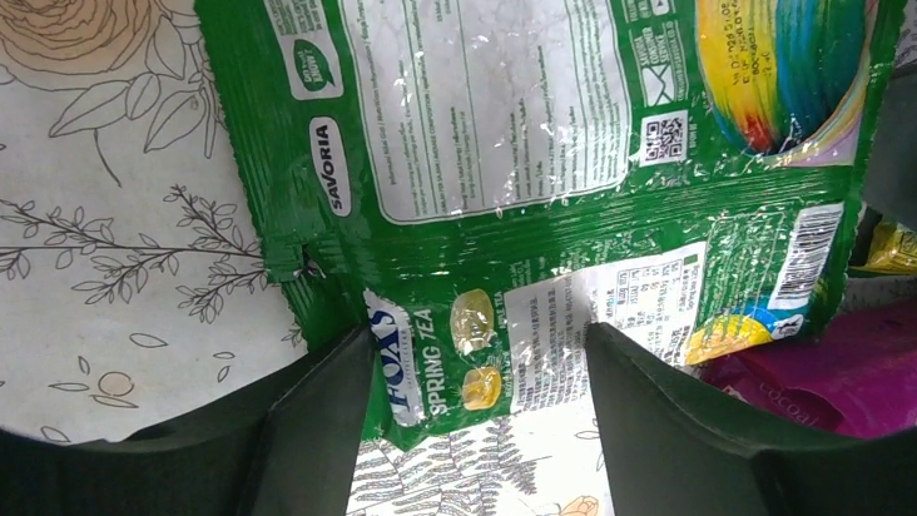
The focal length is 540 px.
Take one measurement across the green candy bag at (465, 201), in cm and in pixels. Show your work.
Real size ≈ 16.2 cm
Edges: (249, 201), (857, 201)
Apparent size = 857 - 249 = 608 px
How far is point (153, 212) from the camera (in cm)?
12.4
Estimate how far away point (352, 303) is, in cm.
12.7
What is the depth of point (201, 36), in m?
0.116
